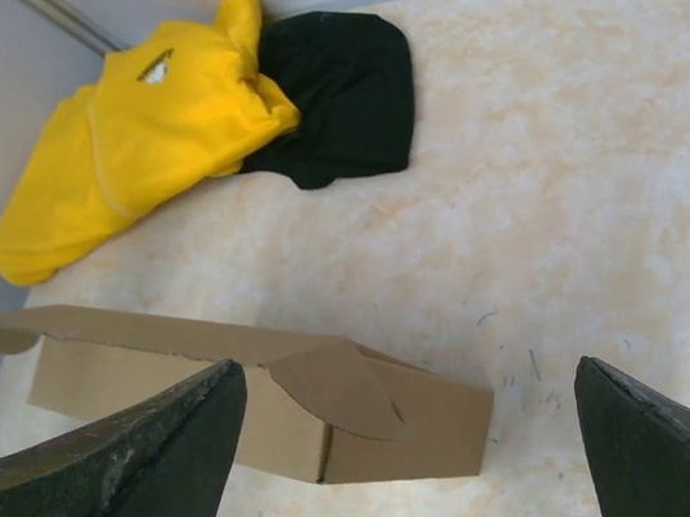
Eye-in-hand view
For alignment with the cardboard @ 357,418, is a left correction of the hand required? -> yep
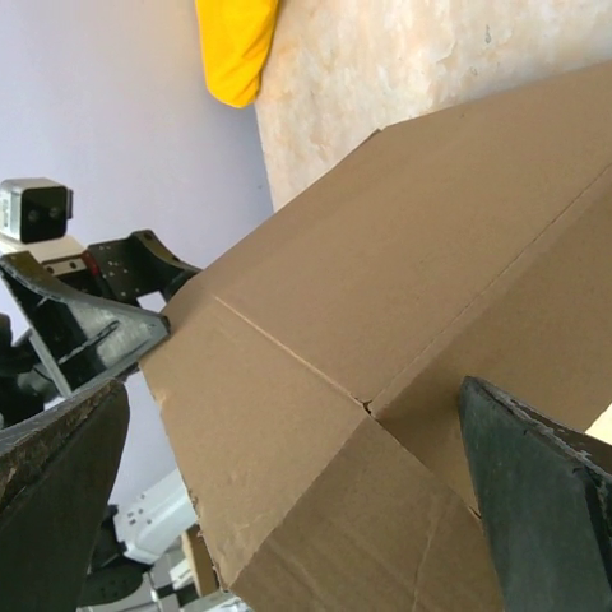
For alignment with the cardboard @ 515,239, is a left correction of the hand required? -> nope
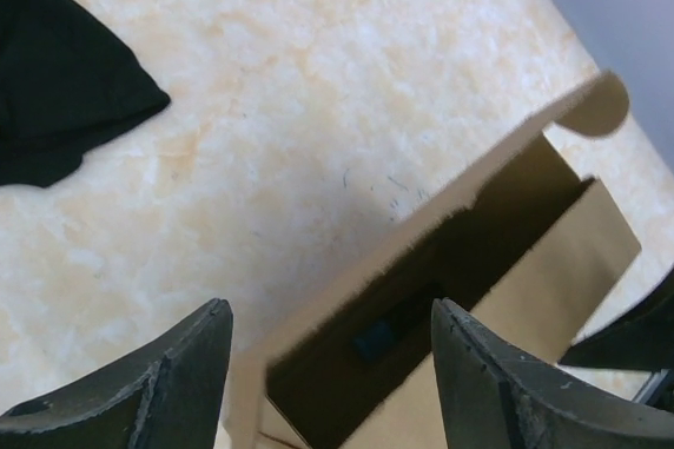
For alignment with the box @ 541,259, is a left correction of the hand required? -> nope
